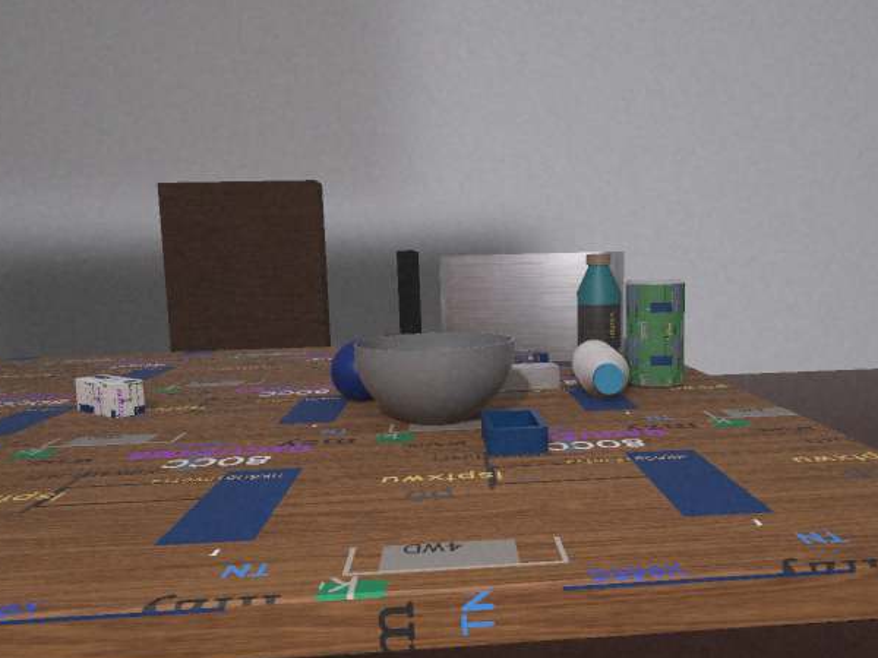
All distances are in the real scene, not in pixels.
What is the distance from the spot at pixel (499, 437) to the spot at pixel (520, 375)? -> 27.0cm
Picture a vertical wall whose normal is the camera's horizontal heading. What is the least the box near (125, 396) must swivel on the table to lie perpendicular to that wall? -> 50 degrees
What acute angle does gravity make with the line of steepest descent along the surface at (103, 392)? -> 0 degrees
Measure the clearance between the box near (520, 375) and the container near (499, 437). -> 19.1cm
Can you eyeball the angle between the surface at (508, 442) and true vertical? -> 0 degrees
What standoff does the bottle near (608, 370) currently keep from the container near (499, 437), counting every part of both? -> 12.3cm
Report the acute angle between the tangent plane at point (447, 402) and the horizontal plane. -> 51 degrees
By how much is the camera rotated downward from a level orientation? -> 5 degrees
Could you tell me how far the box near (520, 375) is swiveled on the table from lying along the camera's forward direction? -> 85 degrees
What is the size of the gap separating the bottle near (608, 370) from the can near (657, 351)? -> 0.9cm
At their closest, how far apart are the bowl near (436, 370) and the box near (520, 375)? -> 7.2cm
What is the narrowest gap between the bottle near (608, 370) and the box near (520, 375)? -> 1.6cm
